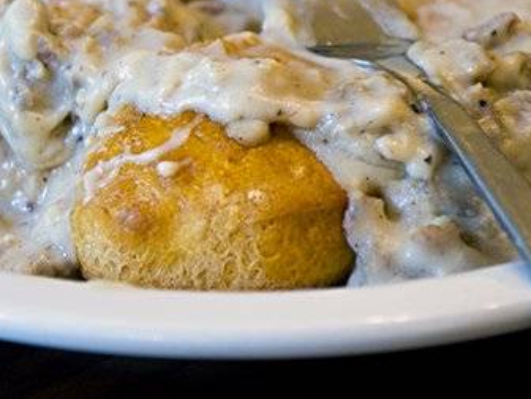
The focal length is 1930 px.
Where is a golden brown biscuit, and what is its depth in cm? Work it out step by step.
Location: (210, 209)
Edges: (81, 203), (340, 225)
Size in the image = sqrt((340 - 81)^2 + (225 - 203)^2) = 260 px
Real size: about 6.0 cm
Distance = focal length * real size / size in the image = 1930 * 6.0 / 260 = 44.5 cm
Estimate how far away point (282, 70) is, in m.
0.46
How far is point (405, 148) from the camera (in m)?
0.45
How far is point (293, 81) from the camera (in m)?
0.46
